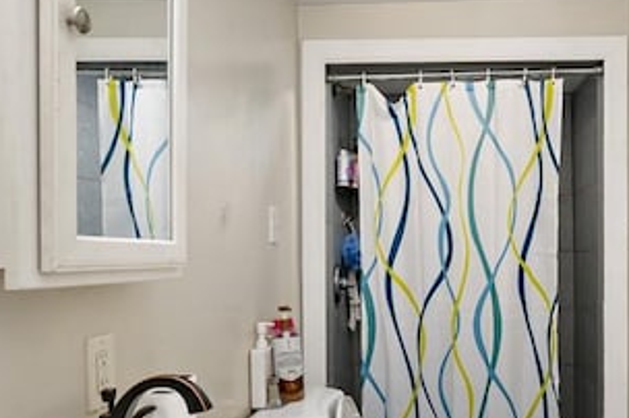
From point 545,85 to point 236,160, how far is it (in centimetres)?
117

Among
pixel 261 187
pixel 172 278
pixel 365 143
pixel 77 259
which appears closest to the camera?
pixel 77 259

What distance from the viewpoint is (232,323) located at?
72.4 inches

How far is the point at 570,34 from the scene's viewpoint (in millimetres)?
2398

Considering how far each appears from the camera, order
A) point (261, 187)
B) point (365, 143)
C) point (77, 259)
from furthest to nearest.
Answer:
point (365, 143) → point (261, 187) → point (77, 259)

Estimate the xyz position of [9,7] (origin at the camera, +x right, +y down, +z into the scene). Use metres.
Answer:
(-0.34, -0.23, 0.88)

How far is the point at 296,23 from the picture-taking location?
2619mm

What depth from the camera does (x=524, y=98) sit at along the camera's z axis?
237 cm

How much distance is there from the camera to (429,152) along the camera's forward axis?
8.00ft

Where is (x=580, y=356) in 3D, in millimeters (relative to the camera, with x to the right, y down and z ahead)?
(1155, 643, 2758)

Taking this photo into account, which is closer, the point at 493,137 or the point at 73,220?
the point at 73,220

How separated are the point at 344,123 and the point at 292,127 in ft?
1.22

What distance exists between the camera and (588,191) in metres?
2.65

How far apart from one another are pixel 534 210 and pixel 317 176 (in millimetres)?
799

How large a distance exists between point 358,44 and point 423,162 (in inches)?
19.5

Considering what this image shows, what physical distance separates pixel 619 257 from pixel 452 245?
2.00 ft

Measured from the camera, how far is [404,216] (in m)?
2.45

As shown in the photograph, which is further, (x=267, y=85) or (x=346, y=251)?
(x=346, y=251)

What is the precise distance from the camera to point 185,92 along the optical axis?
133 cm

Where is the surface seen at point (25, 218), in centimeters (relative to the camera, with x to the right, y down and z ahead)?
(-33, 1, 88)

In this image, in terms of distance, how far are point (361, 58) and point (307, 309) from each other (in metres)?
0.94

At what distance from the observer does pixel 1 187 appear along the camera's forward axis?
0.88 m

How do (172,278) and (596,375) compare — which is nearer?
(172,278)
